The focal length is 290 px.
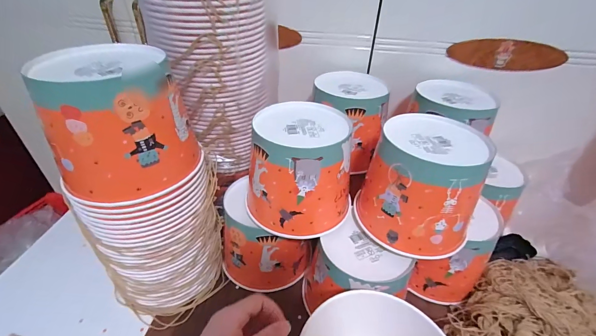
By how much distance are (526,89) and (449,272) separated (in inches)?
16.85

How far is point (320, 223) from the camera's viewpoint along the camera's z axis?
15.49 inches

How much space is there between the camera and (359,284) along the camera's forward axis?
0.351 m

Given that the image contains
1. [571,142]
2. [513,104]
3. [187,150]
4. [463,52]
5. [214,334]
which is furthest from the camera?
[513,104]

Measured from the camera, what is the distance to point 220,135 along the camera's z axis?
473mm

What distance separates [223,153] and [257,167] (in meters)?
0.142

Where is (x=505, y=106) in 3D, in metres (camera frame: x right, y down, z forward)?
(0.449, -0.132, 0.622)

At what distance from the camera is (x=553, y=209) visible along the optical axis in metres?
0.555

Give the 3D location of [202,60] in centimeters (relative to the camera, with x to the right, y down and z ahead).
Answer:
(-13.2, -14.8, 39.8)

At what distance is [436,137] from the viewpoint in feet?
1.236

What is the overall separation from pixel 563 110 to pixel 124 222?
0.779 m

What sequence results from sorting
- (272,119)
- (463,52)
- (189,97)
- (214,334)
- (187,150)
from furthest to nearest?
(463,52), (189,97), (272,119), (187,150), (214,334)

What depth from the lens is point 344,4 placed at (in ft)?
1.689

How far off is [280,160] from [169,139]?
128 mm

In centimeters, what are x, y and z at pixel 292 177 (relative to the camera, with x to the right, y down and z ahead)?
(-0.7, 1.2, 34.7)

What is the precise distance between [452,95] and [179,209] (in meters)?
0.468

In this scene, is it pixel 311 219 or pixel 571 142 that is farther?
pixel 571 142

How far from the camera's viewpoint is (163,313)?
439mm

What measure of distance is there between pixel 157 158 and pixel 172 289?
218 millimetres

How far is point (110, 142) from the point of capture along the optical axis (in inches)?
11.38

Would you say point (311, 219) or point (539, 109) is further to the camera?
point (539, 109)

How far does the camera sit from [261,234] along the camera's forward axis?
16.30 inches

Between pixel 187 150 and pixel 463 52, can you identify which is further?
pixel 463 52
